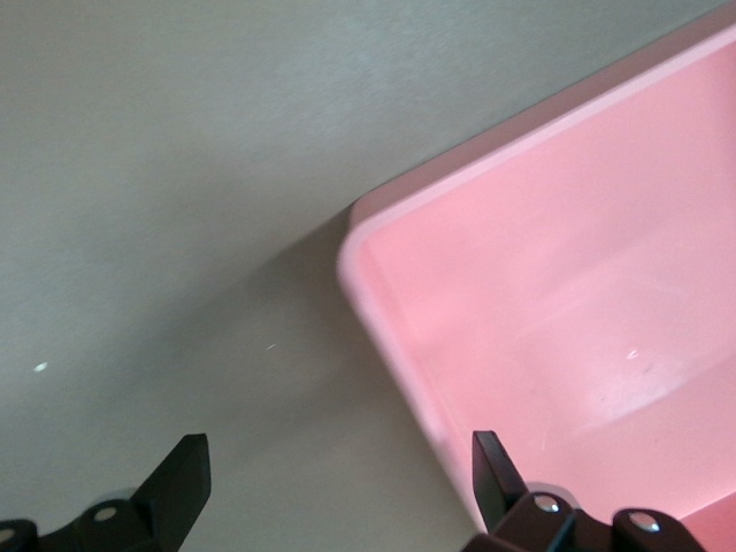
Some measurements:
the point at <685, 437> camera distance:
28.1 centimeters.
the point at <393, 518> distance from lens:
26.5 centimeters.
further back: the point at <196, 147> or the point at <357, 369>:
The point at <357, 369>.
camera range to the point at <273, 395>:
23.2 centimeters.
